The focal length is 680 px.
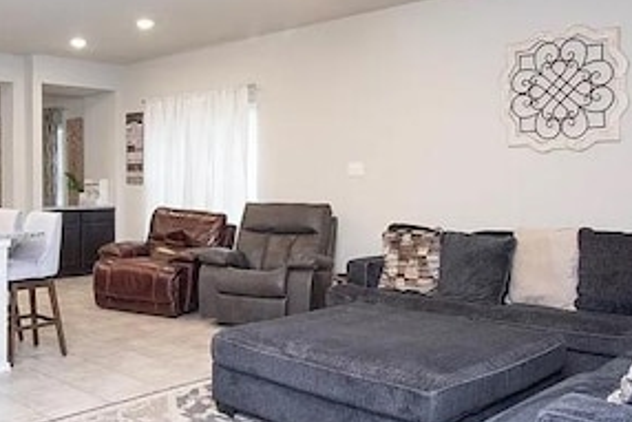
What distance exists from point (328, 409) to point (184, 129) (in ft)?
15.8

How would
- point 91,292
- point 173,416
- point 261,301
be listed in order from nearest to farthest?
point 173,416, point 261,301, point 91,292

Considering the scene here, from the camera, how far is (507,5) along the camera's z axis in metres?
5.11

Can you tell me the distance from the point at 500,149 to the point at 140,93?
442cm

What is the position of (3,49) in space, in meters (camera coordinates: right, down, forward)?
(-3.32, -1.72, 6.90)

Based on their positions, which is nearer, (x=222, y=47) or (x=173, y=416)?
(x=173, y=416)

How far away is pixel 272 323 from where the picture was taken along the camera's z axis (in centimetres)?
349

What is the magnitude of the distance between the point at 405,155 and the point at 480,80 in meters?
0.80

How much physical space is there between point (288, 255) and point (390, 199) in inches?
37.7

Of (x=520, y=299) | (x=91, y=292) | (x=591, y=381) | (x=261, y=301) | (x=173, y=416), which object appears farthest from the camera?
(x=91, y=292)

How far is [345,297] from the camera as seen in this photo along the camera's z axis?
4.78m

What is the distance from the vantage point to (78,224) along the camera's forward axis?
7.76 m

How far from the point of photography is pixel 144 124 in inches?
303

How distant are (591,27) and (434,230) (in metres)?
1.61

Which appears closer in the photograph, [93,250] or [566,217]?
[566,217]

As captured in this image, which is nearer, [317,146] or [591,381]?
[591,381]

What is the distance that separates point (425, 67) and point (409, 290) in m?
1.84

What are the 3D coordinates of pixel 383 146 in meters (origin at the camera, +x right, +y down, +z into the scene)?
(0.52, -0.51, 5.77)

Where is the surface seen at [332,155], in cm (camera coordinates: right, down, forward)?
(11, -48, 612)

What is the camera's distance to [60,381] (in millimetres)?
3841

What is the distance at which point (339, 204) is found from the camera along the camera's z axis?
6.11 m

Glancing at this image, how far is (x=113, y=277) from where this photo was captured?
6.02 m

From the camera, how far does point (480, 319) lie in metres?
4.24
